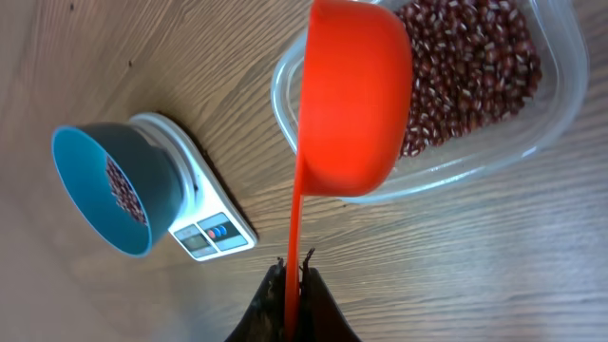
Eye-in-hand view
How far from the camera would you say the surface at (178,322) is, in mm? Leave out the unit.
670
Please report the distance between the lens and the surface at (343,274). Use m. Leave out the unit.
0.355
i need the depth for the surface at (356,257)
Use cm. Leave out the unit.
33.4
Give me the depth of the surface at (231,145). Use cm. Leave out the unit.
35.6
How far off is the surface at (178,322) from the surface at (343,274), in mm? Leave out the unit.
497
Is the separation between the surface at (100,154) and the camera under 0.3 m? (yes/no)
no
